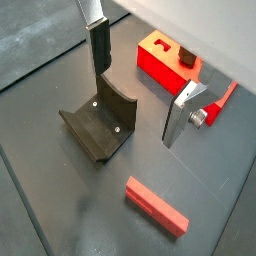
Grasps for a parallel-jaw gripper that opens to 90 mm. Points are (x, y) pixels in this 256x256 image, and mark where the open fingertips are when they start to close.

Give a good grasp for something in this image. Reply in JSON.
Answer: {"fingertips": [[149, 232], [160, 191]]}

